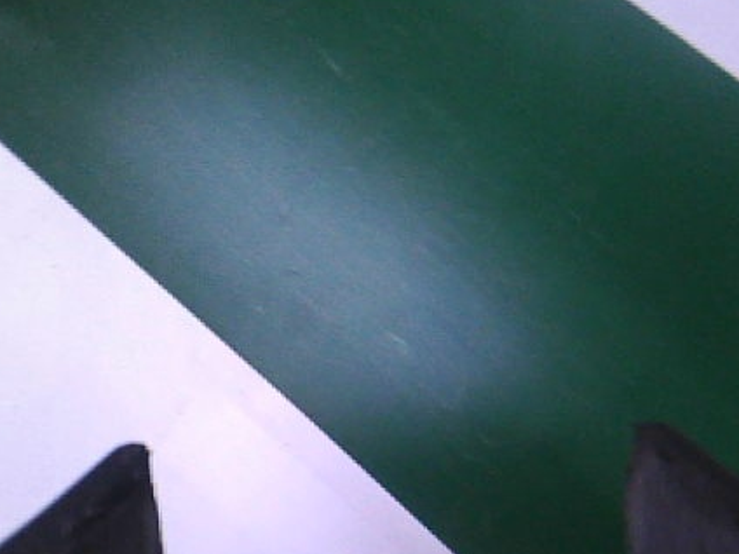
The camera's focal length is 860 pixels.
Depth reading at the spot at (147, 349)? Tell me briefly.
The spot at (147, 349) sits 12.0 inches from the camera.
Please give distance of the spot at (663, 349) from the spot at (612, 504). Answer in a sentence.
The distance from the spot at (663, 349) to the spot at (612, 504) is 1.7 inches.
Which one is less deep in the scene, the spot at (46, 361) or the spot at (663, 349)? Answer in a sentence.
Between the spot at (663, 349) and the spot at (46, 361), the nearer to the camera turns out to be the spot at (663, 349).
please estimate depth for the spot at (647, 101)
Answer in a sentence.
Relative to the camera, the spot at (647, 101) sits at a depth of 9.3 inches.
